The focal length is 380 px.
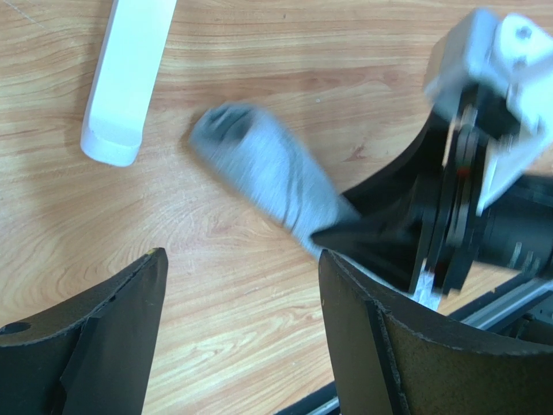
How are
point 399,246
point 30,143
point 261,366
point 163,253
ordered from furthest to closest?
point 261,366, point 399,246, point 30,143, point 163,253

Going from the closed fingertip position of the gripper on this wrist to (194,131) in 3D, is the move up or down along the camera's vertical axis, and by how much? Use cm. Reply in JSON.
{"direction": "up", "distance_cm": 6.9}

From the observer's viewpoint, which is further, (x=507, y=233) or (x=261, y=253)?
(x=261, y=253)

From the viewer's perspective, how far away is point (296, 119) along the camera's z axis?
0.933 ft

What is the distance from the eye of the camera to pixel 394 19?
12.80 inches

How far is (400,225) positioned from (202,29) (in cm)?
16.9

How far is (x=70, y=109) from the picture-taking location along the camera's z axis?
19.9 cm

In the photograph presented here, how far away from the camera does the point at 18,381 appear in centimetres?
4.9

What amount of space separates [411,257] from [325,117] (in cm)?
12.5

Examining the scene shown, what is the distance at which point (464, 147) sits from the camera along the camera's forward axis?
0.199 meters

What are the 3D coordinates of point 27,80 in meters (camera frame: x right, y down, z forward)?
(-0.131, -0.067, 0.186)

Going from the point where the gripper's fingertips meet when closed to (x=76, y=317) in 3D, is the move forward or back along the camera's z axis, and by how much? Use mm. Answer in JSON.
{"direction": "back", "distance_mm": 72}

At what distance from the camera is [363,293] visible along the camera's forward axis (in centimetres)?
9.9

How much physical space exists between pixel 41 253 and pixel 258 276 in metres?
0.149

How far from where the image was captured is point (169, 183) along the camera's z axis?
0.775 ft

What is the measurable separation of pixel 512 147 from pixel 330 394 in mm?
282

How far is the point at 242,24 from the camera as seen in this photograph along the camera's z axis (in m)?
0.249

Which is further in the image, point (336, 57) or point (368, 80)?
point (368, 80)

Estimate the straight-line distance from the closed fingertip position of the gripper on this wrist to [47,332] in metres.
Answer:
0.088

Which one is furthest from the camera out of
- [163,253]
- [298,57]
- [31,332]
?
[298,57]

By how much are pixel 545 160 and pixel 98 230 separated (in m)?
0.541

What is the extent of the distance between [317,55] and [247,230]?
142 millimetres

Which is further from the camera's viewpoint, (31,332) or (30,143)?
(30,143)

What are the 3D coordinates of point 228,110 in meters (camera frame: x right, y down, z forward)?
(-0.031, -0.062, 0.238)

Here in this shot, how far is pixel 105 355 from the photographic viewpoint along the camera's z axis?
8.0cm

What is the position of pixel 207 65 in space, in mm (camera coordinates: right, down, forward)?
(-45, -92, 240)

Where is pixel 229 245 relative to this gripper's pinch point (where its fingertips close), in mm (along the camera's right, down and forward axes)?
(-21, 7, 119)
